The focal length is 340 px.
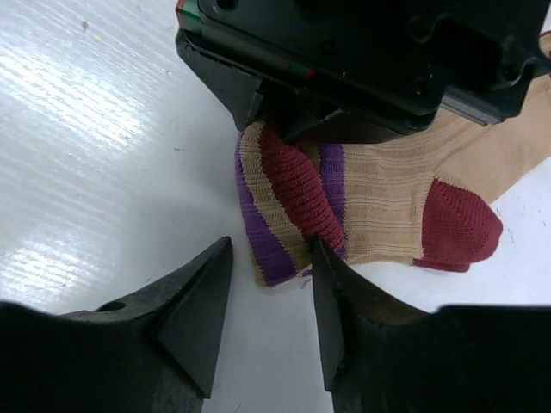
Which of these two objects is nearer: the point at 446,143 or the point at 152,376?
the point at 152,376

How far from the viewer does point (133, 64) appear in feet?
0.472

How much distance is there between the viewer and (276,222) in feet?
0.453

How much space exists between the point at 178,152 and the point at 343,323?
0.364ft

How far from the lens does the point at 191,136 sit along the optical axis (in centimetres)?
15.2

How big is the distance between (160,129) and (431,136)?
142mm

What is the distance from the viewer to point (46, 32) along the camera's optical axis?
133 mm

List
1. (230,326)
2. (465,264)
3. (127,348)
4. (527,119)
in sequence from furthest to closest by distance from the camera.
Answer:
(527,119) → (465,264) → (230,326) → (127,348)

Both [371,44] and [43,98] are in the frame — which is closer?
[371,44]

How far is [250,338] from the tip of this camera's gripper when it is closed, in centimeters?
4.6

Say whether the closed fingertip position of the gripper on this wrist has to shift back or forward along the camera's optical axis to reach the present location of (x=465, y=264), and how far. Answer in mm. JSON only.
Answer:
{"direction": "forward", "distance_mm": 35}

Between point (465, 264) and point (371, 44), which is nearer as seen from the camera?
point (371, 44)

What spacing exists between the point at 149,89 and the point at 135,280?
0.269 ft

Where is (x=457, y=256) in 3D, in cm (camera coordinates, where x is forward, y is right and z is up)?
(17.9, 9.3, -2.8)

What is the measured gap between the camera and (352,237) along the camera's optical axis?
0.162 metres

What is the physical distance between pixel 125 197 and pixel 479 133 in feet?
0.641

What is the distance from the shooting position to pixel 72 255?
0.134 m

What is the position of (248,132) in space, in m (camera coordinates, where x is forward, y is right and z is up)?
(0.130, -0.013, 0.028)

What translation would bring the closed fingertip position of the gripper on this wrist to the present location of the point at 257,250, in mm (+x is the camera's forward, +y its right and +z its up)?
(-7, -5, -1)

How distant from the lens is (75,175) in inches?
5.32

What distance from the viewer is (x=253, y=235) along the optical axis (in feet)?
0.457

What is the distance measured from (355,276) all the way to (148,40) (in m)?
0.131

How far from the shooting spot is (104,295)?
0.138 meters

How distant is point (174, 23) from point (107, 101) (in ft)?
0.153

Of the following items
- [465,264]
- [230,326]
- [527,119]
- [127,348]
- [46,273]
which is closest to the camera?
[127,348]

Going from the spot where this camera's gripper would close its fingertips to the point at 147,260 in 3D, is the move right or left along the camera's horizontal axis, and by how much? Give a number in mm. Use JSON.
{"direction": "left", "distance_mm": 52}

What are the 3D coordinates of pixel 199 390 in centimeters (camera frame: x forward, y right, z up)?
(9.4, -2.3, -5.2)
